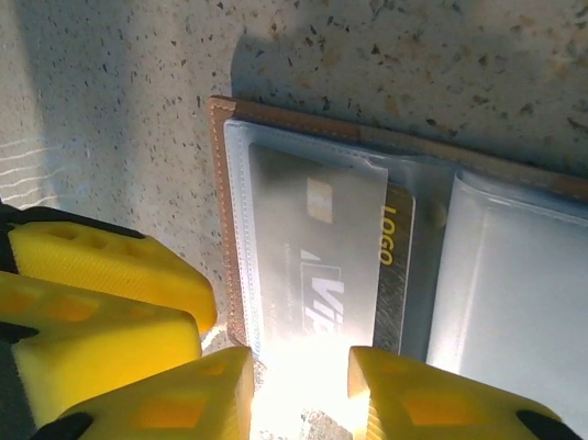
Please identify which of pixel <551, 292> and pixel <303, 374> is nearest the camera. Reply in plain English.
I'd say pixel <551, 292>.
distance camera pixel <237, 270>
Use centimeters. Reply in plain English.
15.6 centimeters, roughly.
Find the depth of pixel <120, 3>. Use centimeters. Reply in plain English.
16.4 centimeters from the camera.
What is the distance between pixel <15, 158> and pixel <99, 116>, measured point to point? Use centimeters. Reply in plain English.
It comes to 22.8 centimeters.
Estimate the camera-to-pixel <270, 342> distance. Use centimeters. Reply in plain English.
I'd estimate 15.5 centimeters.
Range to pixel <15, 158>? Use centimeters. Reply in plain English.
It's 38.6 centimeters away.
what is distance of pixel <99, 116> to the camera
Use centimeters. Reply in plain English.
About 21.7 centimeters from the camera.
